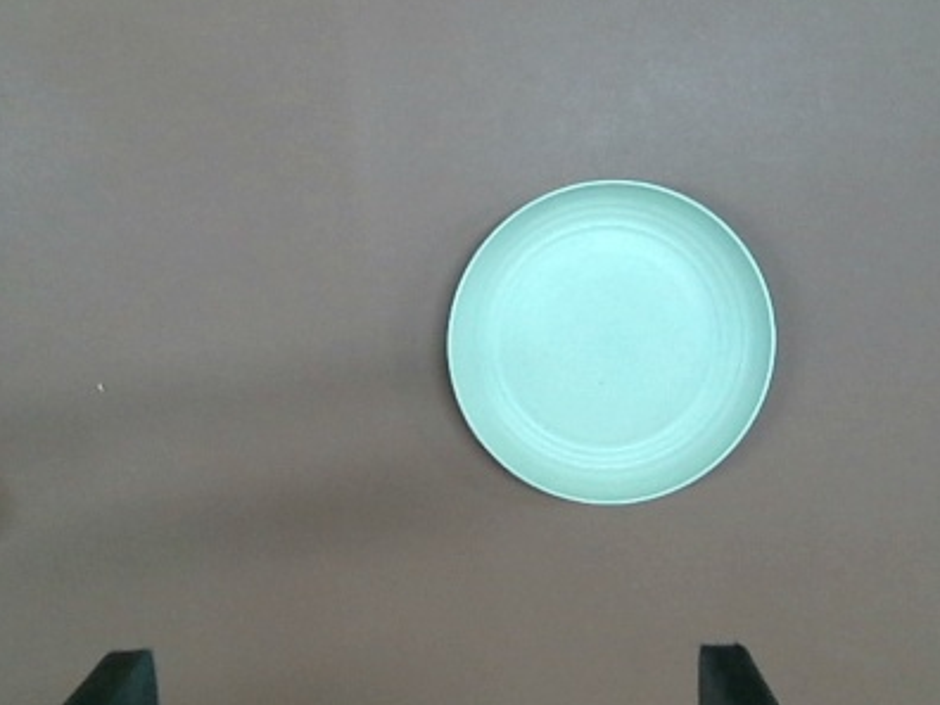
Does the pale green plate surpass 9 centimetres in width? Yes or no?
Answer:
yes
